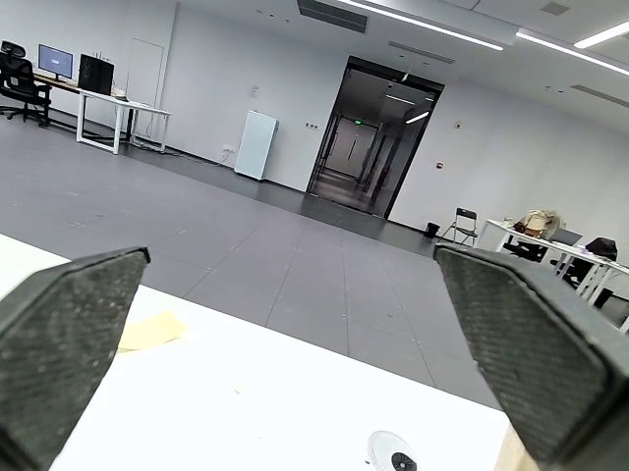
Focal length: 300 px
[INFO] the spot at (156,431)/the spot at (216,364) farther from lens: the spot at (216,364)
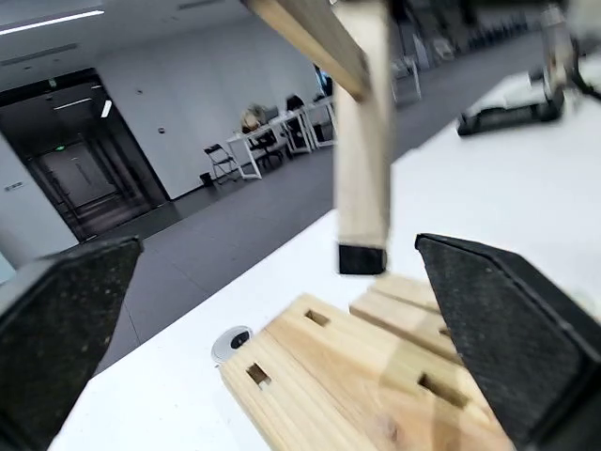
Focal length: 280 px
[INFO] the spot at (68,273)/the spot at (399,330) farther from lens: the spot at (399,330)
